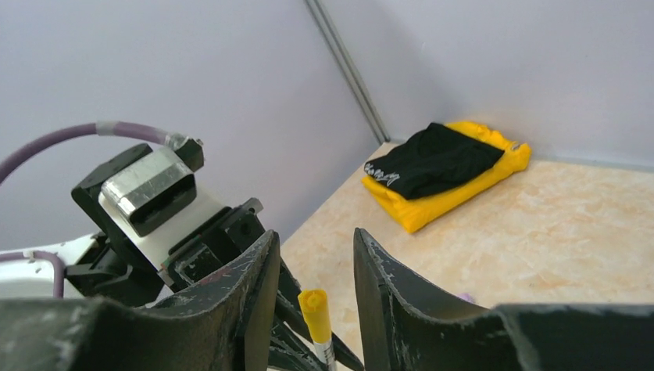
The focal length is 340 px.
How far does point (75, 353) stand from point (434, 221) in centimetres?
68.9

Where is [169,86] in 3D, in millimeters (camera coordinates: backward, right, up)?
(-717, -337, 211)

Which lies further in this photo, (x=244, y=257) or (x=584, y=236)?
(x=584, y=236)

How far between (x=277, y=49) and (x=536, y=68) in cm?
56.1

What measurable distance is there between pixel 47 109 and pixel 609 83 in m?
0.954

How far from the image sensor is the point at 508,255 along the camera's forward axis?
53.9 cm

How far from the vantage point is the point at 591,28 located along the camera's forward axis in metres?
0.489

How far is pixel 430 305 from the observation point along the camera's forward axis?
7.0 cm

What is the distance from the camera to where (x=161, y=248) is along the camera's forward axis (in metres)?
0.207

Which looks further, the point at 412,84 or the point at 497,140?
the point at 412,84

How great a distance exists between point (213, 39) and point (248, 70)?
9.8cm

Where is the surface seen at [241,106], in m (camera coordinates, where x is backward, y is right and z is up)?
(-0.810, -0.204, 0.188)

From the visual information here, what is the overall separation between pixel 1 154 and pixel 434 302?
0.793 metres

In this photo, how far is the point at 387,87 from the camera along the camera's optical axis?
2.956 feet

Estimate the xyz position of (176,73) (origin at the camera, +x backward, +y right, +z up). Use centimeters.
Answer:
(-72.0, -32.1, 23.8)

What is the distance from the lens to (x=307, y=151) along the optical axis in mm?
930

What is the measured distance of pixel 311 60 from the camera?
888 mm

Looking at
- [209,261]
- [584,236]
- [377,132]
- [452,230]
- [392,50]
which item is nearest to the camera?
[209,261]

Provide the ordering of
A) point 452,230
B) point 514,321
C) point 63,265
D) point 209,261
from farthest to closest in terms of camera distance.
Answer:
1. point 452,230
2. point 63,265
3. point 209,261
4. point 514,321

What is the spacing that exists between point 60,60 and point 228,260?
641mm

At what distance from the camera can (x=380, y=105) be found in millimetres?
974

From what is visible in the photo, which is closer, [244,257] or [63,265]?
[244,257]

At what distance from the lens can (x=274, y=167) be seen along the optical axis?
88.5 cm
